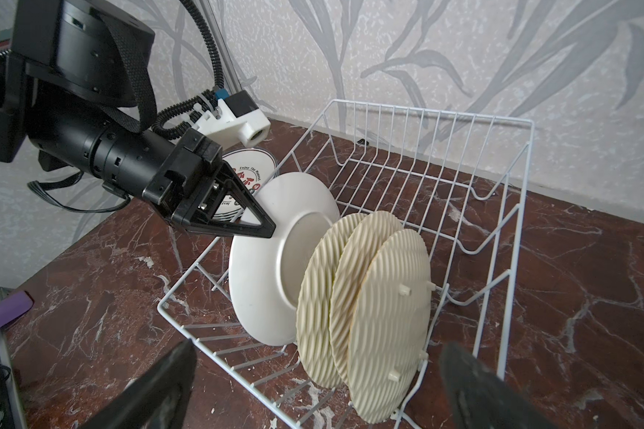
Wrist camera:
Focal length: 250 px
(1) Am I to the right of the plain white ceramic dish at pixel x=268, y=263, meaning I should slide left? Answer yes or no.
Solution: Yes.
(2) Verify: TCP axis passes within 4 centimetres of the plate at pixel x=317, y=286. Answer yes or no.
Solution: No.
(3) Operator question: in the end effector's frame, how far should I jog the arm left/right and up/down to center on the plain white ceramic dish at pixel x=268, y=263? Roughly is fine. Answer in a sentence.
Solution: To center the plain white ceramic dish at pixel x=268, y=263 on the tool axis, the gripper moves 0.05 metres to the left and 0.07 metres down.
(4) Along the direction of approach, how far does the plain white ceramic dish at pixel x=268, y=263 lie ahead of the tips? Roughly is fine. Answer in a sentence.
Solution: The remaining forward travel before the fingers are even with the plain white ceramic dish at pixel x=268, y=263 is 0.14 metres.
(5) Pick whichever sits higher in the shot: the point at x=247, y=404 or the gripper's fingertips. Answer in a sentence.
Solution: The gripper's fingertips are higher in the shot.
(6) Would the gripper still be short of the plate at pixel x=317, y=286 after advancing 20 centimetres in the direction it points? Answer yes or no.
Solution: No.
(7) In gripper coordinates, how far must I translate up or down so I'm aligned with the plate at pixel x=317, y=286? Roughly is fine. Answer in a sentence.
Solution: For the arm to point straight at the plate at pixel x=317, y=286, its up/down shift in the gripper's own frame is 0.07 metres down.
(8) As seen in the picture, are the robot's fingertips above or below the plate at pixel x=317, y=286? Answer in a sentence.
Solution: In the picture, the robot's fingertips are below the plate at pixel x=317, y=286.
